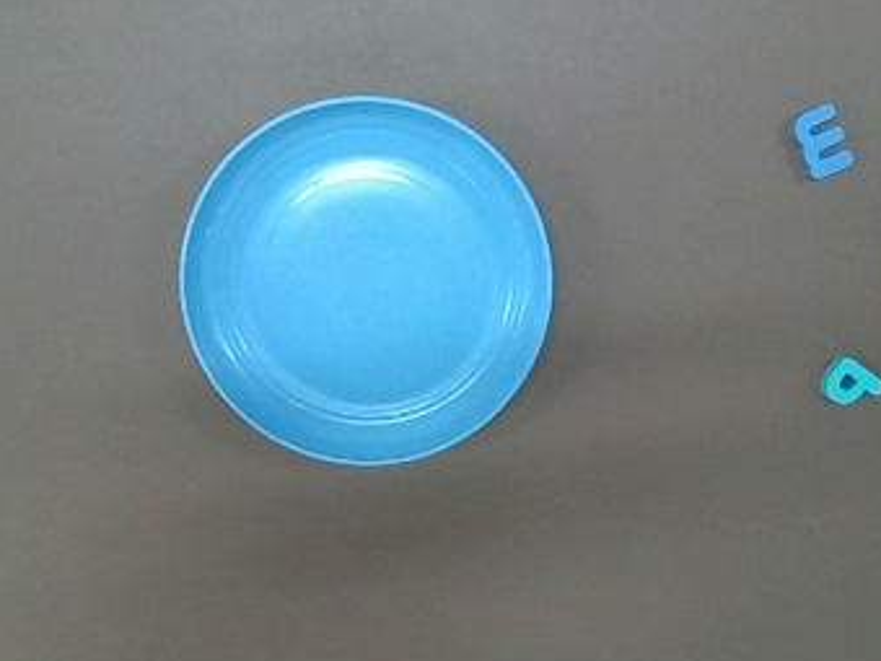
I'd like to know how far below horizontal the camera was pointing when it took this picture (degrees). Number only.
80

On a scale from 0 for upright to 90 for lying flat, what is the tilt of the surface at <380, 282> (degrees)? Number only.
90

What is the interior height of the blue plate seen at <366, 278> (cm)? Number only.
1.9

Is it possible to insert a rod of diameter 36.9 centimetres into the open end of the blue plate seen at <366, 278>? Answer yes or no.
No.

